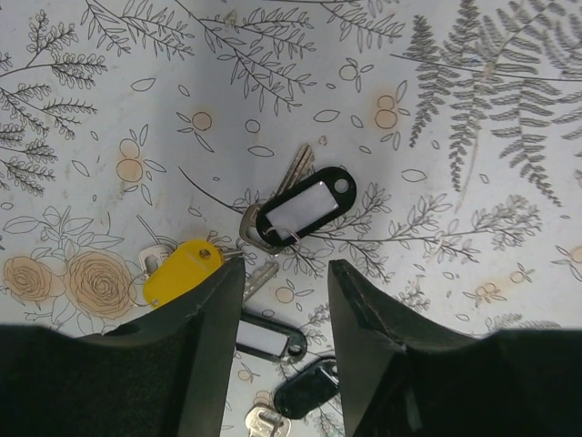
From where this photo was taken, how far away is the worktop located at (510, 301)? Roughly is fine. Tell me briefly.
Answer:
Maybe 163 mm.
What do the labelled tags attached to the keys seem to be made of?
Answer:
Plastic
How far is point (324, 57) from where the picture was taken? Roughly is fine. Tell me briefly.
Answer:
Somewhere near 141 mm.
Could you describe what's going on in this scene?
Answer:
Several keys with tags, mostly black and one yellow, are scattered on a pale surface decorated with drawings of leaves, ferns and flowers. Two dark gripper fingers reach in from the bottom of the view, close to the keys.
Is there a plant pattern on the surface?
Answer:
Yes, leaves and flowers.
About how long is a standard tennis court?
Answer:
A standard tennis court is about 23.8 metres (78 feet) long.
